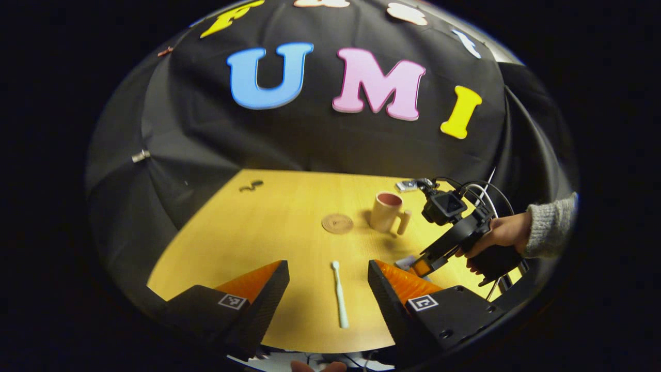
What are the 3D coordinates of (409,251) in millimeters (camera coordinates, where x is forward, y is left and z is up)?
(362, -204, -181)

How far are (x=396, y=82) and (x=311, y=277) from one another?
74.7 cm

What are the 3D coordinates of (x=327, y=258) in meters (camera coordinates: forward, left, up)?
(0.347, 0.006, -0.176)

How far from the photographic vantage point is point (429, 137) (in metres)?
0.616

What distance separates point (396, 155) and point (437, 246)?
0.568m

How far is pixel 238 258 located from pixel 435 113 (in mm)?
897

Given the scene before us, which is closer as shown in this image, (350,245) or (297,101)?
(350,245)

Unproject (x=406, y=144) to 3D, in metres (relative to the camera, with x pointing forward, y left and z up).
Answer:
(0.649, -0.339, 0.225)

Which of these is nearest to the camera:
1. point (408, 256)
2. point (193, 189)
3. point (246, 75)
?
point (408, 256)

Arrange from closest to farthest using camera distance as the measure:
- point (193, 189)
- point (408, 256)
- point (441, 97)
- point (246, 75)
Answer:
point (408, 256)
point (246, 75)
point (441, 97)
point (193, 189)

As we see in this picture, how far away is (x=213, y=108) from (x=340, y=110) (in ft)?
1.742

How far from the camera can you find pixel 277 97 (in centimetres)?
49.9

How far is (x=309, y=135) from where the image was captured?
630 millimetres

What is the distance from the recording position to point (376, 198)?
1.364ft

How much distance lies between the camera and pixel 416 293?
7.7 cm

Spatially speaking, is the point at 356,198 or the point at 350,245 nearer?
the point at 350,245

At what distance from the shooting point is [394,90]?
1.606 feet

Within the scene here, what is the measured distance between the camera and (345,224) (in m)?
0.460

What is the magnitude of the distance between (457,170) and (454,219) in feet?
2.353

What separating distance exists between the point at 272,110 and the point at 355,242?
1.924 feet

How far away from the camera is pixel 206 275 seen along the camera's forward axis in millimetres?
244

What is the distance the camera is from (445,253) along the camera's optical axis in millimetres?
191

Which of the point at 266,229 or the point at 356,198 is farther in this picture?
the point at 356,198
